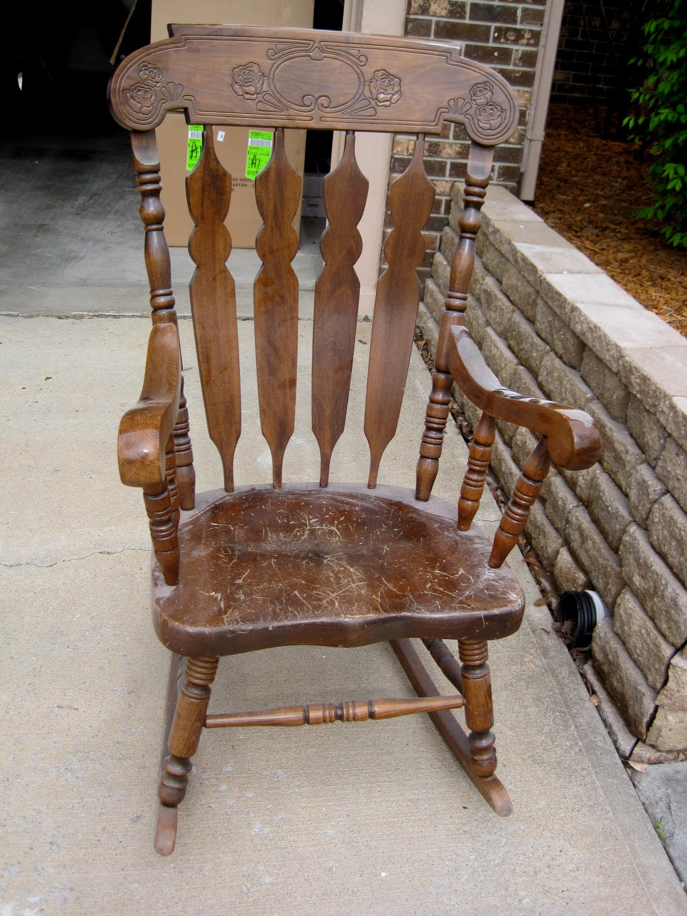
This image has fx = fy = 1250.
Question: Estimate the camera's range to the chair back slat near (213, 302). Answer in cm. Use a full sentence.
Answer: The z-distance from the camera to the chair back slat near (213, 302) is 187.7cm.

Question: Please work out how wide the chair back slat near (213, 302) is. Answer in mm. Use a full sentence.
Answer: A grasp on the chair back slat near (213, 302) requires a jaw opening of about 66mm.

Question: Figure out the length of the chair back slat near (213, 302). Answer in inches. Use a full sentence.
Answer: The object referred to as the chair back slat near (213, 302) is roughly 21.3in long.

